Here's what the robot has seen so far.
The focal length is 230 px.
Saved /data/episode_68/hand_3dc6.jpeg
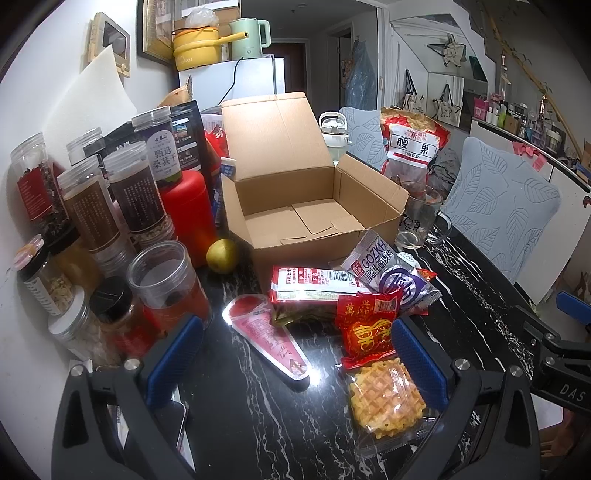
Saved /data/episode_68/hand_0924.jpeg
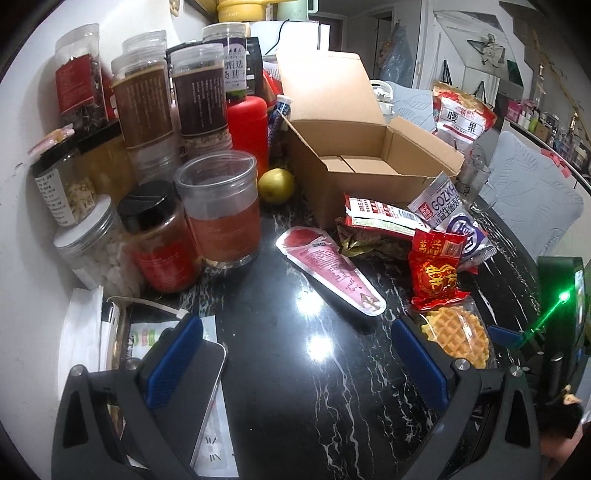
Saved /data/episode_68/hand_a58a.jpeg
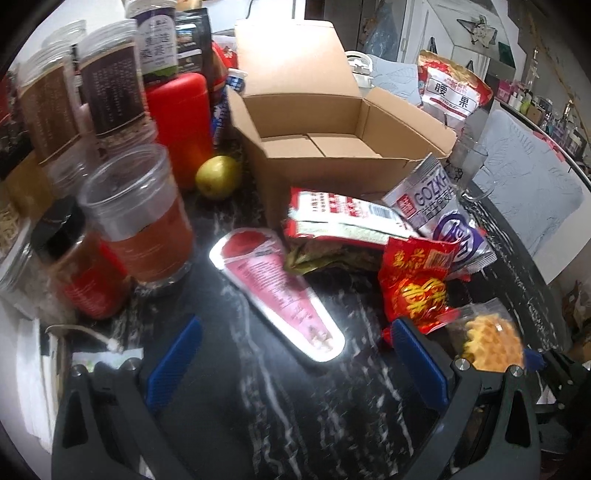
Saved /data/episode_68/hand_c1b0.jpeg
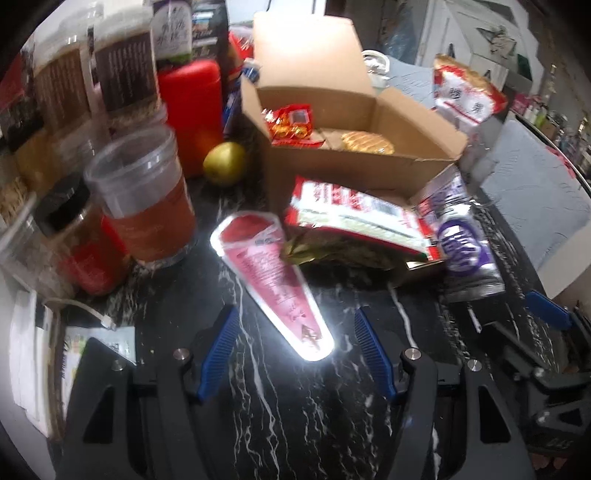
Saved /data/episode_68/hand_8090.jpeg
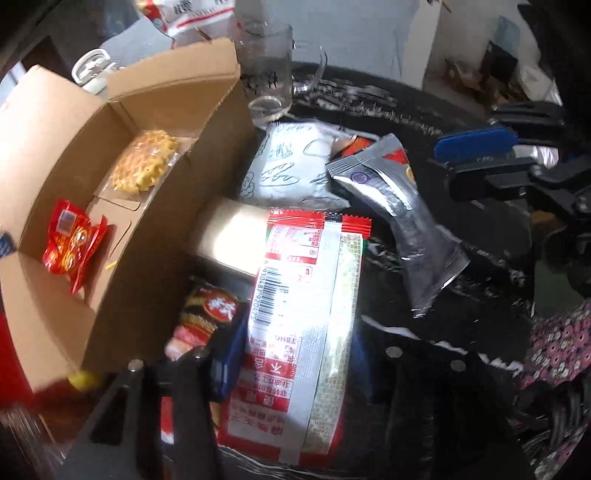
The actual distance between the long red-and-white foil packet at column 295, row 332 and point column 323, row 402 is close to 3.6 cm.
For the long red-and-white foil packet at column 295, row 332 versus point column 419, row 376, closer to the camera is point column 419, row 376.
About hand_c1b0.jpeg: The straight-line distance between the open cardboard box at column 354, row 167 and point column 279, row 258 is 11.2 cm.
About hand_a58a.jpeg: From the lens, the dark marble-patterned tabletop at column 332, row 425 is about 13.0 cm away.
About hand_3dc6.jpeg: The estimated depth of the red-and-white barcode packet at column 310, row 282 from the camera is 26.8 cm.
